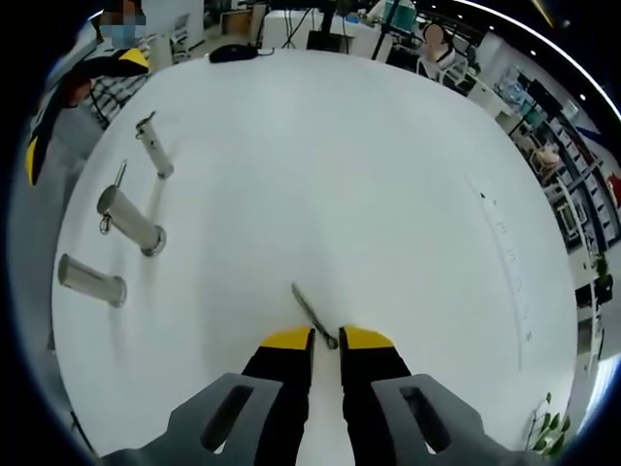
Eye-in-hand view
Which would the camera see as farther away: pixel x=487, y=229 or pixel x=461, y=255?
Pixel x=487, y=229
Which would the camera see as farther away: pixel x=487, y=191 or pixel x=219, y=232?
Pixel x=487, y=191
Which would the camera see as farther away: pixel x=255, y=69 or pixel x=205, y=166?
Pixel x=255, y=69
Give me the depth of pixel x=263, y=268. Answer in mm.
134mm
Can you estimate how far pixel x=263, y=268 is from pixel x=205, y=166, in mm?
112mm
Pixel x=487, y=191 to pixel x=461, y=255, how far, in mm?
160mm
Tell me the distance between pixel x=219, y=232 and pixel x=255, y=69. Answer in mm.
326mm
